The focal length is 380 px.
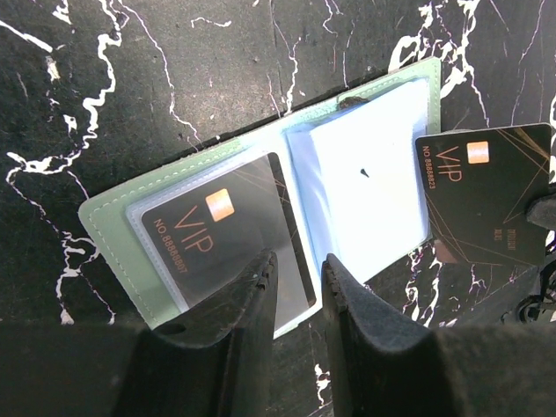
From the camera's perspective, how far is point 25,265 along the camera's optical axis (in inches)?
4.97

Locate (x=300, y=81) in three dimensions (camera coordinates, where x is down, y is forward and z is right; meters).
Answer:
(-0.048, 0.144, 0.009)

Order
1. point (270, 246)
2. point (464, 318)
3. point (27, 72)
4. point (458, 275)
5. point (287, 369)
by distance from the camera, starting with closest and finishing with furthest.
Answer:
point (27, 72)
point (270, 246)
point (287, 369)
point (458, 275)
point (464, 318)

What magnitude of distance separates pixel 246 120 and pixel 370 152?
5.4cm

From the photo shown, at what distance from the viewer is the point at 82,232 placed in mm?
130

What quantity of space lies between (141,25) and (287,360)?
17.3 centimetres

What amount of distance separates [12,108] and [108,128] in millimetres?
24

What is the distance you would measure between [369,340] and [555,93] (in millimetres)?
254

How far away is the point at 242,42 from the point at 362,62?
53mm

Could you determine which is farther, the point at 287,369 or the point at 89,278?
the point at 287,369

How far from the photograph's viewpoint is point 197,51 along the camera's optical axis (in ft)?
0.406

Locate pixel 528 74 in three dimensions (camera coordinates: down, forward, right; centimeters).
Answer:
(-7.8, 20.9, 14.5)

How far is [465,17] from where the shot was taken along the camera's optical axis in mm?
170

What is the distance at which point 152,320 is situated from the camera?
5.83 inches

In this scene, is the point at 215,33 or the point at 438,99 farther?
the point at 438,99

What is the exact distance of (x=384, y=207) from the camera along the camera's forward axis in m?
0.177

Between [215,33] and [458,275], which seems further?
[458,275]

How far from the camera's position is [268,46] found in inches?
5.26

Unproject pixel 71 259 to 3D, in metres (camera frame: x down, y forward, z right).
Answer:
(0.017, 0.132, -0.069)

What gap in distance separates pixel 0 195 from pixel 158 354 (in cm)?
10.2

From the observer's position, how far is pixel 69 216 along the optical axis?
12.6 cm

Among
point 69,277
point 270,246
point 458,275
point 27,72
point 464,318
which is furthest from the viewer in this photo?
point 464,318

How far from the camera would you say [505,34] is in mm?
187
